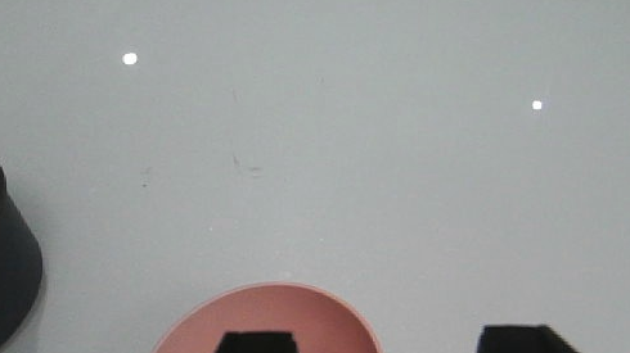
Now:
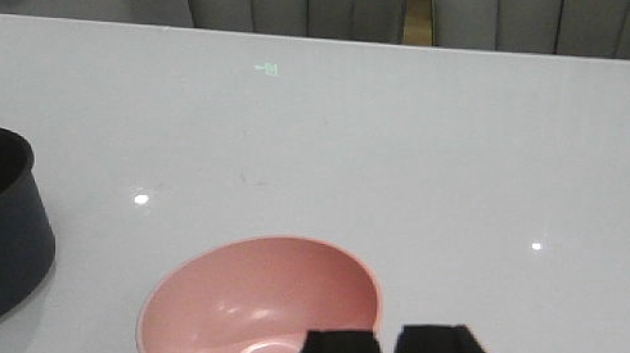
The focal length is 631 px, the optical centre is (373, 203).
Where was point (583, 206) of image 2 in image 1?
[596, 199]
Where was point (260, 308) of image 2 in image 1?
hidden
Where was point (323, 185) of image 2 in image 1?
[321, 170]
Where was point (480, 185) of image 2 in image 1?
[488, 170]
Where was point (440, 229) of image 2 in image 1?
[444, 231]
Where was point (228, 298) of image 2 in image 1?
hidden
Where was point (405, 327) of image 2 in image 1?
on the gripper
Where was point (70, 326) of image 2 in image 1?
out of view
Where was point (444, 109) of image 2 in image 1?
[452, 60]
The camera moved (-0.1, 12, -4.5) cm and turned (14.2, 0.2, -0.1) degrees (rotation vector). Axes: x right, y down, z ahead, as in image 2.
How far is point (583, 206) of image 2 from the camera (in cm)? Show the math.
Match in image 1: (596, 199)
Lens distortion: small
Without the rotation = (596, 199) rotated by (-14.2, -0.2, 0.1) degrees = (600, 359)
Parallax in y = 359 - 206 = 153 px
Pixels from centre = 359 - 203 = 156 px
Depth = (focal length * move down - pixels from centre * move ahead) / parallax = (631 * 12 - 156 * (-4.5)) / 153 = (7572 - (-702)) / 153 = 8274 / 153 = 54.1 cm
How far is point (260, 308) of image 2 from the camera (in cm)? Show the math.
Match in image 1: hidden, so can't triangulate
Estimated depth ≈ 40.6 cm
